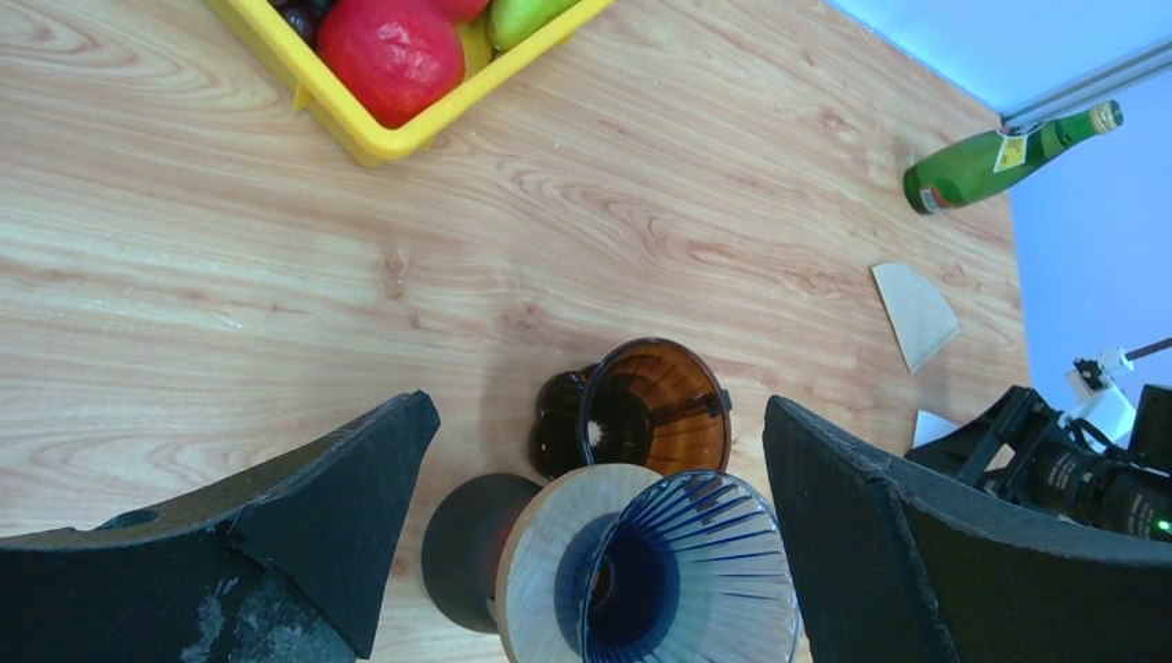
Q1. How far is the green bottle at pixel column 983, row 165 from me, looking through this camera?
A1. The depth is 598 mm.

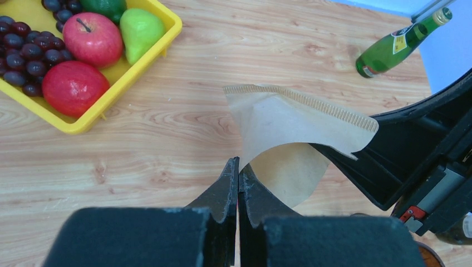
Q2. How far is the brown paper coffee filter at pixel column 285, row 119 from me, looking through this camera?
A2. The depth is 151 mm.

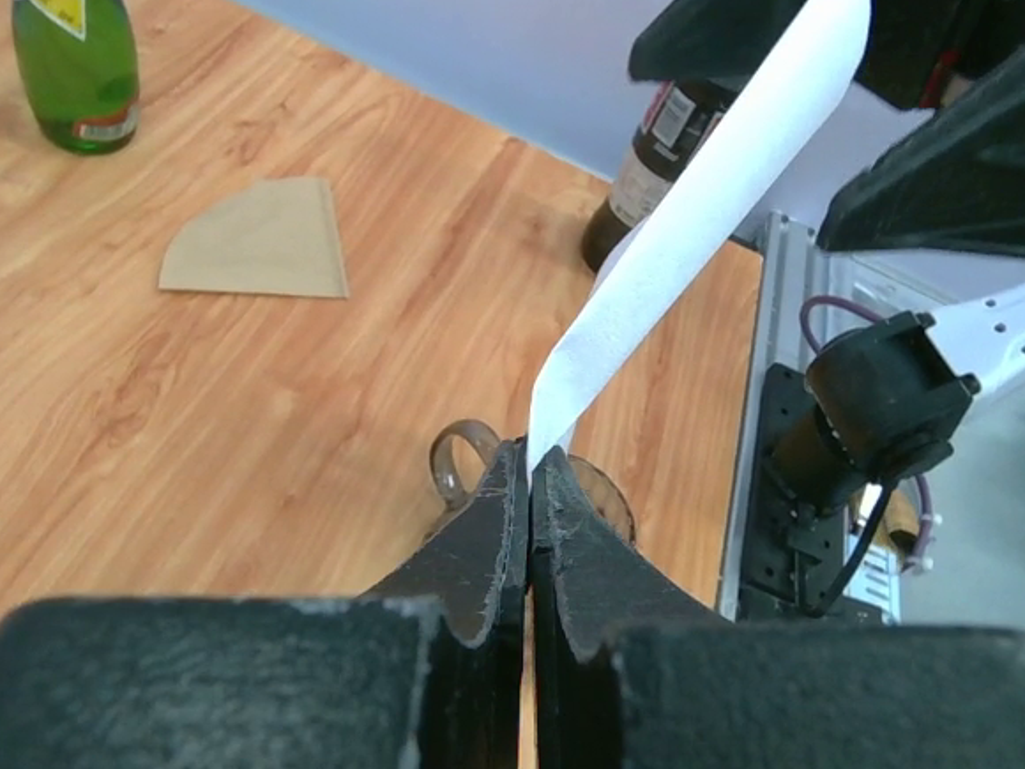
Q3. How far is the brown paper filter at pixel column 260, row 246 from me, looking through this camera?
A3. The depth is 520 mm.

